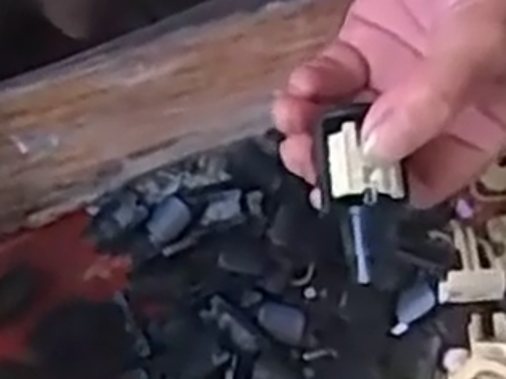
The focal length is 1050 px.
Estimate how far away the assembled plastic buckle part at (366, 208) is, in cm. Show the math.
Edge pixels: (360, 104), (366, 286)
Real size ≈ 5.4 cm
Size in pixels = sqrt((366 - 360)^2 + (286 - 104)^2) = 182 px
Depth = focal length * real size / size in pixels = 1050 * 5.4 / 182 = 31.2 cm
